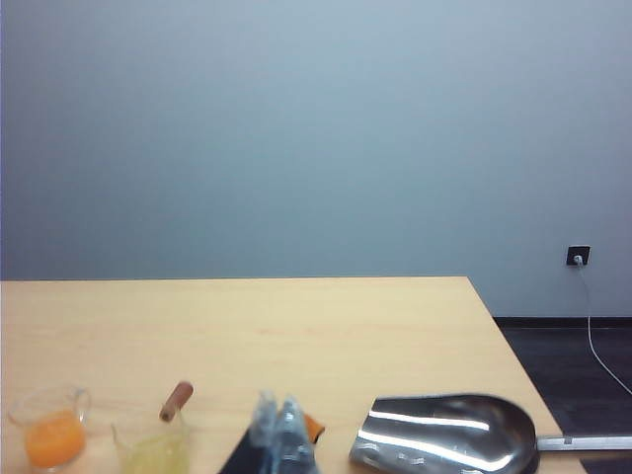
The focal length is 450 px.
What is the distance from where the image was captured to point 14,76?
1.720m

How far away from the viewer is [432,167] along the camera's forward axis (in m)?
1.821

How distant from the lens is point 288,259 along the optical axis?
1942 millimetres

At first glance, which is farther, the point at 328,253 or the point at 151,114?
the point at 328,253

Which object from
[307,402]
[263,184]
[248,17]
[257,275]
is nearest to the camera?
[307,402]

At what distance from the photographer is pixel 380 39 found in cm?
165.6

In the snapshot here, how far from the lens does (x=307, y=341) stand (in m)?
0.636

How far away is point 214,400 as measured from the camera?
1.722 ft

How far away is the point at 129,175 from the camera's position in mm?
1822

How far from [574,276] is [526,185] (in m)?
0.493

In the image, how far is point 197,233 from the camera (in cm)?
190.2

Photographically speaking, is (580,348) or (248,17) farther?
(580,348)

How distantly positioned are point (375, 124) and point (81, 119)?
1.146m

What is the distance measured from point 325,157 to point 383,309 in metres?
1.159

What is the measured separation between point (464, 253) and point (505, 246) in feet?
0.570

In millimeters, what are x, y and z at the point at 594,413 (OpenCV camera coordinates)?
(965, 628, 1589)

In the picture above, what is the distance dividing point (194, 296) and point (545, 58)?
5.240 feet

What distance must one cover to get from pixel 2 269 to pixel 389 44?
6.319ft

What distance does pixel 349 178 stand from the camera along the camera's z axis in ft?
5.981

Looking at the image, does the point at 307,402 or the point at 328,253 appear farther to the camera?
the point at 328,253

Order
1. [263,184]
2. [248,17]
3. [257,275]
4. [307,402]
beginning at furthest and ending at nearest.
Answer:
[257,275], [263,184], [248,17], [307,402]

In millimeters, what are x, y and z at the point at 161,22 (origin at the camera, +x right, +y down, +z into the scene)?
(-578, -770, 1629)

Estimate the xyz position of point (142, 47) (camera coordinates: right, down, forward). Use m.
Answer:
(-0.658, -0.690, 1.659)
